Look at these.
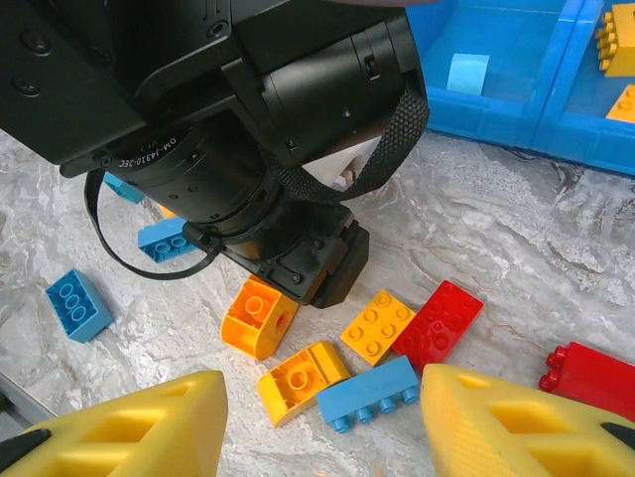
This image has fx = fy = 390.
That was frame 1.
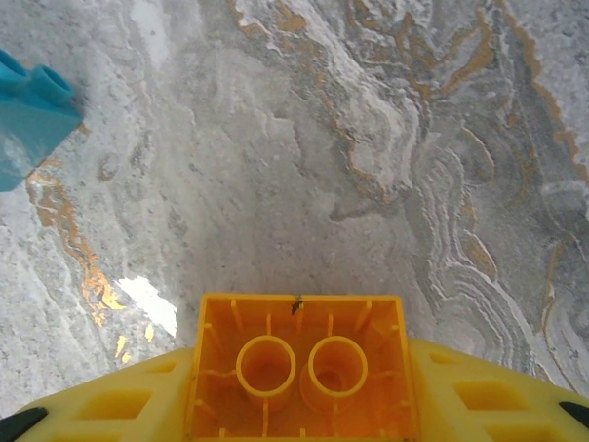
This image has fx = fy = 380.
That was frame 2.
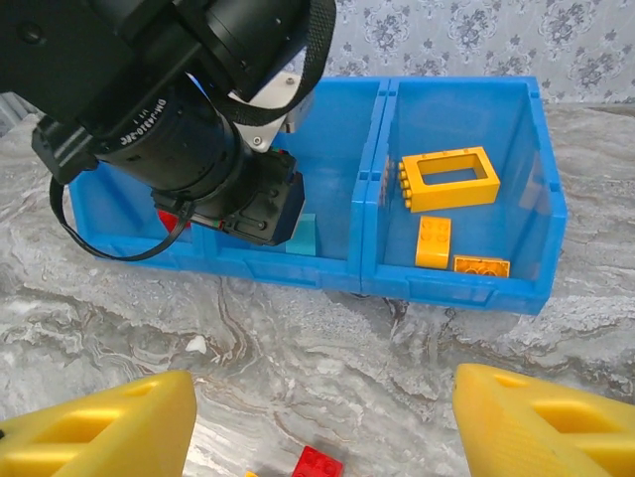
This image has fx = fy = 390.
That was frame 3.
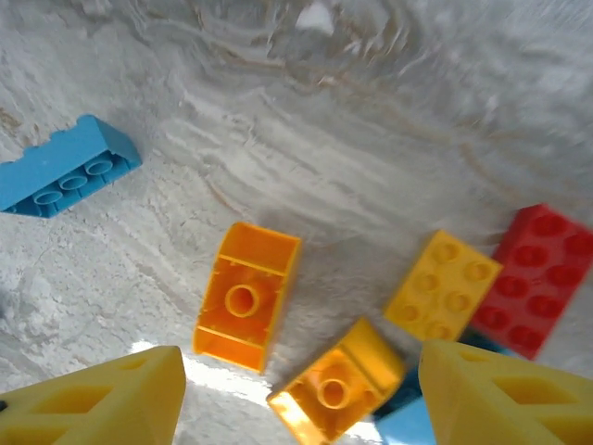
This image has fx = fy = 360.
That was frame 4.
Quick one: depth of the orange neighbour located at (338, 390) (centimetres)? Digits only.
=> 16.2
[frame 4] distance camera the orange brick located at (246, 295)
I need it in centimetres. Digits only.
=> 15.3
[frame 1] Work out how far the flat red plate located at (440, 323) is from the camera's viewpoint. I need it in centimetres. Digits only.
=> 26.5
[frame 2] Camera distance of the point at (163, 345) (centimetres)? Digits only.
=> 11.0
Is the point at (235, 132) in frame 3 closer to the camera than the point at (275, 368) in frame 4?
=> No.
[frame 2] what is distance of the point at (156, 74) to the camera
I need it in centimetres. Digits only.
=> 9.9
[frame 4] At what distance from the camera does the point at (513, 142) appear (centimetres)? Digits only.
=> 18.3
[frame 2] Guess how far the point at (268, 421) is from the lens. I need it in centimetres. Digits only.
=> 9.0
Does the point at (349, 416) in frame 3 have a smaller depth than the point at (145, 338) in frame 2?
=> No.
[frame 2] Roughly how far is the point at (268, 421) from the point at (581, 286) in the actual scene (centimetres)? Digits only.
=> 9.5
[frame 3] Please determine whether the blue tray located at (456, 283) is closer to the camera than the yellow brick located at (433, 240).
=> Yes.
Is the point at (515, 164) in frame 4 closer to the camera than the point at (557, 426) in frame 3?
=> No.
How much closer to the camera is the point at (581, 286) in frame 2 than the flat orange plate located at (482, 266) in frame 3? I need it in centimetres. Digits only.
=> 25.4
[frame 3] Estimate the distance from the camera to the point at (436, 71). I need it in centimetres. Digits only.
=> 57.7
